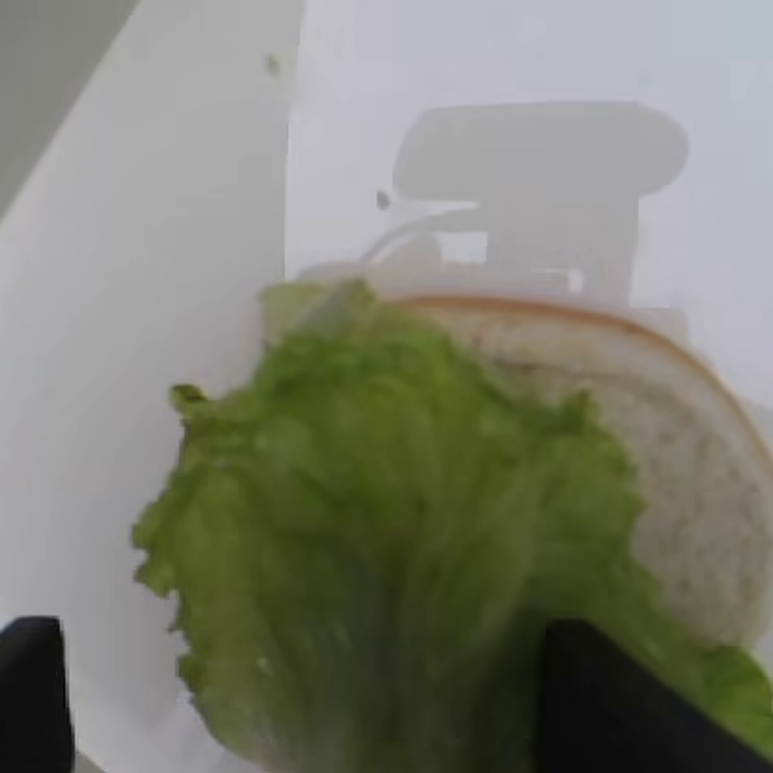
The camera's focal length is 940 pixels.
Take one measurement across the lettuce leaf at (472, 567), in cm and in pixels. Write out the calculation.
Actual size ~ 7.2 cm
Opposite edges: (221, 740), (629, 460)
Apparent size = sqrt((629 - 221)**2 + (740 - 460)**2) = 495 px
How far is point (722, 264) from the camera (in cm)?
13.7
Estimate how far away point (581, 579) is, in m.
0.120
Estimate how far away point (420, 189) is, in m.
0.143
